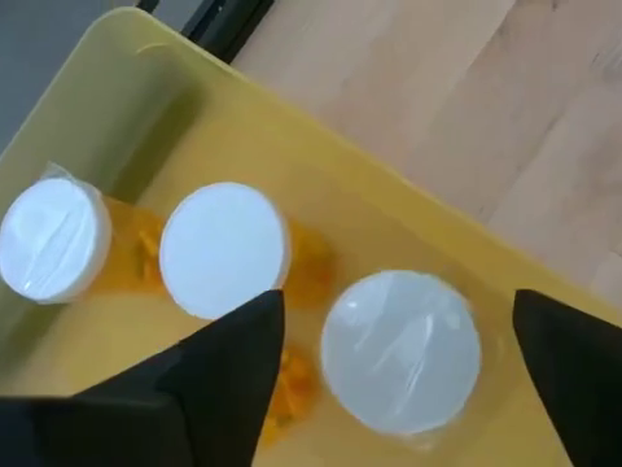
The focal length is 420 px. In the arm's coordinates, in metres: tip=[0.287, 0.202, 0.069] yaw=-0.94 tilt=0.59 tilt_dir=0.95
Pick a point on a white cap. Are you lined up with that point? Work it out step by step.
White cap: at (226, 245)
Where the gripper would land: (407, 311)
Error right in the picture ≈ -0.057 m
Error up in the picture ≈ 0.020 m
Picture right, in the arm's axes = (cos(yaw), sin(yaw)) = (cos(-0.94), sin(-0.94)) = (0.590, -0.808)
Picture up, in the arm's axes = (-sin(yaw), cos(yaw)) = (0.808, 0.590)
Move = error right × picture right + error up × picture up = -0.057 × (0.590, -0.808) + 0.020 × (0.808, 0.590) = (-0.017, 0.058) m
Goal = tip + move = (0.287, 0.202) + (-0.017, 0.058) = (0.270, 0.260) m
Distance to move = √((-0.017)² + 0.058²) = 0.060 m
Lined up (within 0.02 m)? 0.060 ≥ 0.02, so no
